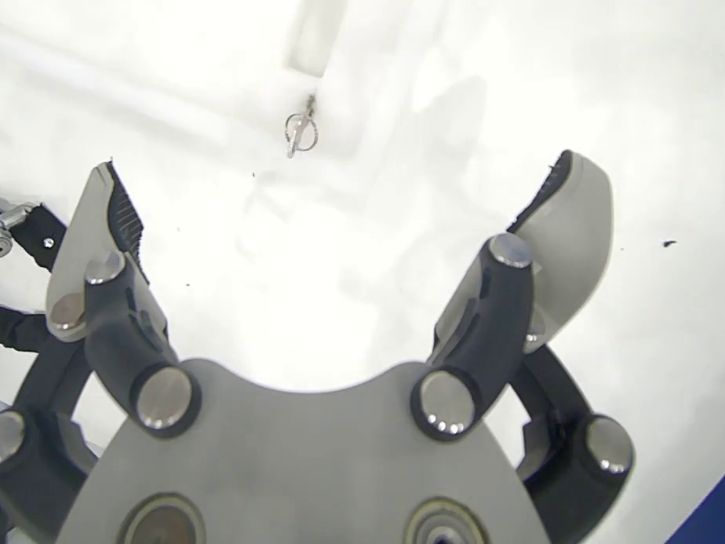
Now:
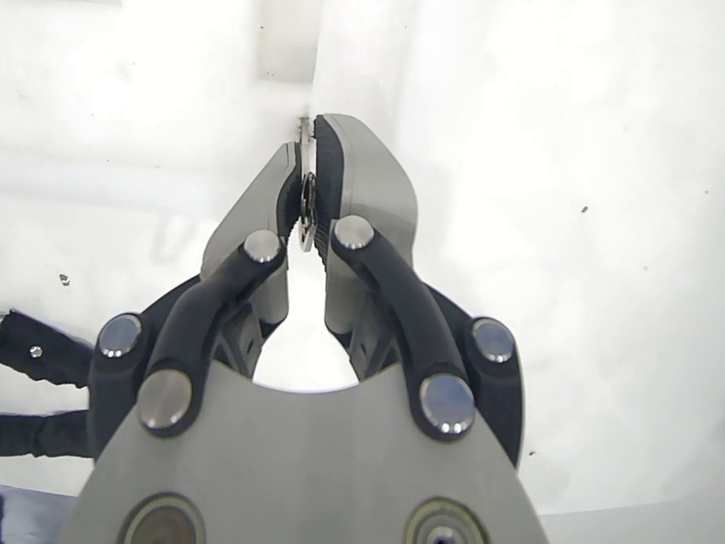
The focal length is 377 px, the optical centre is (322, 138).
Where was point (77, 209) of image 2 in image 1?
[125, 135]
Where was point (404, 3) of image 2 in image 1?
[393, 36]
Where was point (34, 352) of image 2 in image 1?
[47, 242]
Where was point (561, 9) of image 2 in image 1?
[518, 75]
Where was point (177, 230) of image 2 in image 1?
[193, 172]
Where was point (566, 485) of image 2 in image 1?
hidden
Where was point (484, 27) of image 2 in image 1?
[458, 74]
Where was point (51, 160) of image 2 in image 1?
[129, 82]
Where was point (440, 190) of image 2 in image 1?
[401, 194]
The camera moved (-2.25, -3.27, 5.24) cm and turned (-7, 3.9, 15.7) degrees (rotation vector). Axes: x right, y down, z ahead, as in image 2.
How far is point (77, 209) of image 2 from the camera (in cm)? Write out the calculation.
Match in image 1: (125, 135)
Lens distortion: small
With the camera's turn undone = (125, 135) rotated by (7, -3.9, -15.7) degrees = (92, 148)
Shift in y = 148 - 209 = -61 px
Pixels from centre = 148 - 138 = 10 px
Depth = (focal length * move down - pixels from centre * move ahead) / shift = (377 * (-3.27) - 10 * 5.24) / (-61) = (-1232.79 - 52.4) / (-61) = -1285.19 / (-61) = 21.1 cm
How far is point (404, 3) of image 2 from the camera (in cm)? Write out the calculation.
Match in image 1: (393, 36)
Lens distortion: small
With the camera's turn undone = (393, 36) rotated by (7, -3.9, -15.7) degrees = (332, -27)
Shift in x = 332 - 404 = -72 px
Pixels from centre = 332 - 322 = 10 px
Depth = (focal length * move right - pixels from centre * move ahead) / shift = (377 * (-2.25) - 10 * 5.24) / (-72) = (-848.25 - 52.4) / (-72) = -900.65 / (-72) = 12.5 cm
